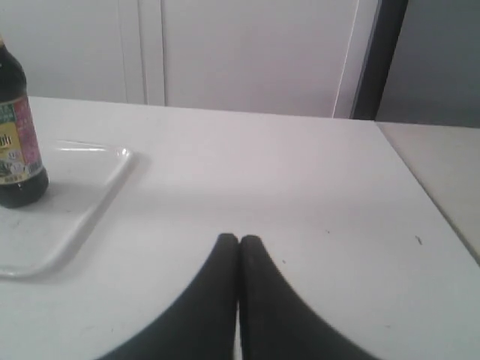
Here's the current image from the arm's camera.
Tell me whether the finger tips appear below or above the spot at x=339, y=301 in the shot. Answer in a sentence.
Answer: The finger tips appear above the spot at x=339, y=301 in the shot.
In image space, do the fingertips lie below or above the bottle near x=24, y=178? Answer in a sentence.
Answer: The fingertips appear below the bottle near x=24, y=178 in the picture.
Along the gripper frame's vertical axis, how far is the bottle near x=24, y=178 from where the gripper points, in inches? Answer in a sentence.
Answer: For the arm to point straight at the bottle near x=24, y=178, its up/down shift in the tool frame is 3.6 in down.
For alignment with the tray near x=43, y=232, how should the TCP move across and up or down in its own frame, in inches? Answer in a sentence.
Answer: The in-plane displacement from the gripper axis to the tray near x=43, y=232 amounts to 8.3 in left and 5.6 in down.
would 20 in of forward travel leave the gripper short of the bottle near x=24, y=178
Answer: no
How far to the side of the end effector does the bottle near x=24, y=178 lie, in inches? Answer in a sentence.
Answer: The left-right offset of the bottle near x=24, y=178 with respect to the end effector is 9.5 in left.
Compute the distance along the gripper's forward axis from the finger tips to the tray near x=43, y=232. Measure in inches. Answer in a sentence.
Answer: The axial distance from the jaws to the tray near x=43, y=232 is 10.2 in.
